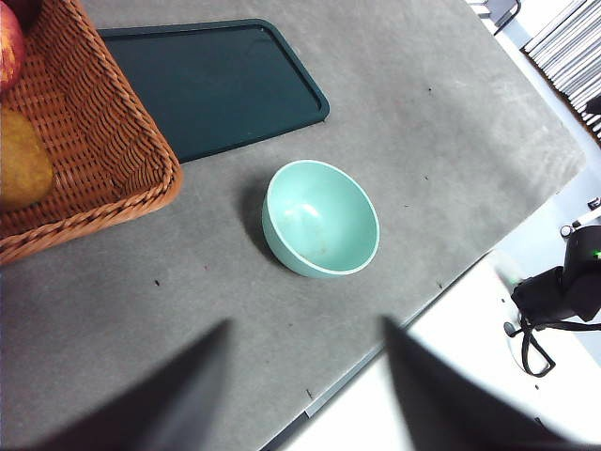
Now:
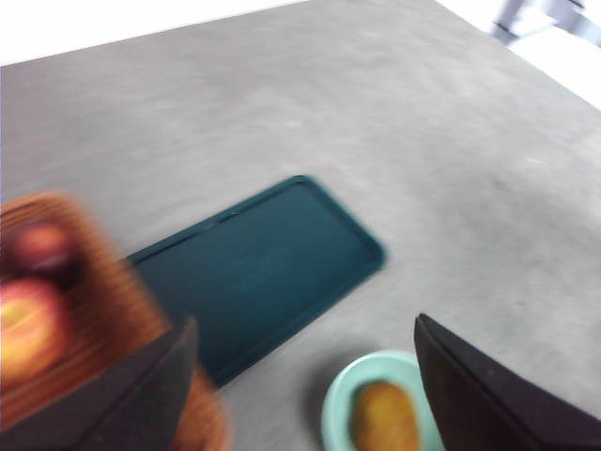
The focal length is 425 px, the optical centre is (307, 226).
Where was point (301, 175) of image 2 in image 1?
[265, 20]
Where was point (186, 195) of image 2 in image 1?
out of view
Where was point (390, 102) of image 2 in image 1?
out of view
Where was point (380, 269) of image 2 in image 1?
[322, 120]
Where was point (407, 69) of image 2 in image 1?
out of view
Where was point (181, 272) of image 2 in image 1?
[139, 62]
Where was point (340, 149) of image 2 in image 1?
[302, 14]
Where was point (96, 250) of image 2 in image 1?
out of view
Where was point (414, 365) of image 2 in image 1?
[339, 190]
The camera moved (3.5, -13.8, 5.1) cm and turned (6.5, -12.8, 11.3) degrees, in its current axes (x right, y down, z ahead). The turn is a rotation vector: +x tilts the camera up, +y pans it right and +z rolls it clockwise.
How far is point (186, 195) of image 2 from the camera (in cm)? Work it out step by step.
In image 1: out of view, so can't triangulate
Depth by eye: about 50.5 cm
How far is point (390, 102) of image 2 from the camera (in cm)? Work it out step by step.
In image 1: out of view, so can't triangulate
Depth by eye: about 70.0 cm
